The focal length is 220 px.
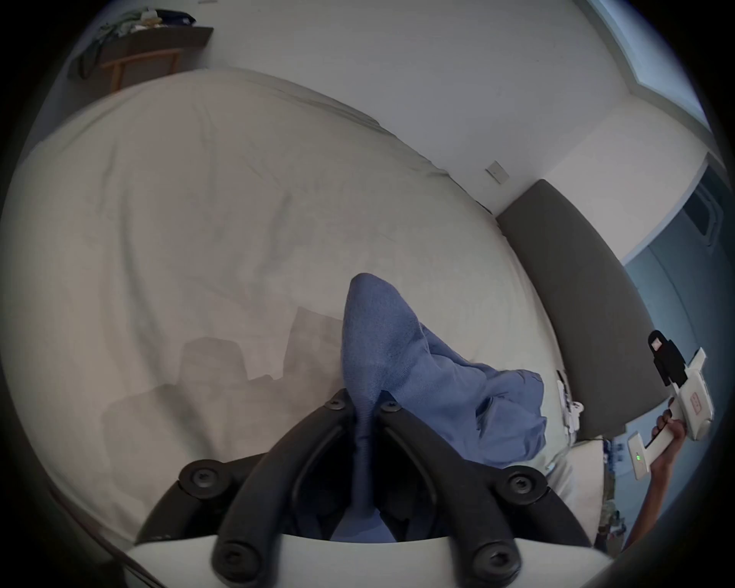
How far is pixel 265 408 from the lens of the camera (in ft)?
0.464

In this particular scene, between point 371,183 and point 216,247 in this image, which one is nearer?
point 216,247

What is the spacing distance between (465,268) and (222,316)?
1.602 feet

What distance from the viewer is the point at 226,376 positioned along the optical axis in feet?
0.446

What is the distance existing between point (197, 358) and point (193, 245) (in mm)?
111

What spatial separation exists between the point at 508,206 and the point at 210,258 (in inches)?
67.12

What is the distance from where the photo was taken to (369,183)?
0.435 metres

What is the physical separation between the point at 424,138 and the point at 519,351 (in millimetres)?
1197

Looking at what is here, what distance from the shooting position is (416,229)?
0.438 metres

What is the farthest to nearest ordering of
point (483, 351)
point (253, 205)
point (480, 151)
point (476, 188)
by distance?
1. point (476, 188)
2. point (480, 151)
3. point (483, 351)
4. point (253, 205)

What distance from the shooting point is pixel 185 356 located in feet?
0.405

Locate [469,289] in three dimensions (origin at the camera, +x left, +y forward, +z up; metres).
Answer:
(-0.219, 0.437, 0.014)

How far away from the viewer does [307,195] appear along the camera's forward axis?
296 millimetres

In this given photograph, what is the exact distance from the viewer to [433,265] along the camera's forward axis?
39.3 cm

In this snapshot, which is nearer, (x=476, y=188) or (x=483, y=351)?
(x=483, y=351)

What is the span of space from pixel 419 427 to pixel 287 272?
191 mm

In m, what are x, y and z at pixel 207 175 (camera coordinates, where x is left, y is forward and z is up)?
(0.213, 0.208, 0.160)

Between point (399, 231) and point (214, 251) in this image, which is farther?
point (399, 231)

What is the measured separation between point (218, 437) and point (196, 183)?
0.277 metres

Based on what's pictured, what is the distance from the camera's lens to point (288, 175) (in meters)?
0.296

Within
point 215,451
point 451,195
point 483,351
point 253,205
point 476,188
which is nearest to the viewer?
point 215,451

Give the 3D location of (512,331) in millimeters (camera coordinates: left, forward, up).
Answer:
(-374, 479, -94)

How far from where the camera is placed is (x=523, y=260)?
1077 millimetres
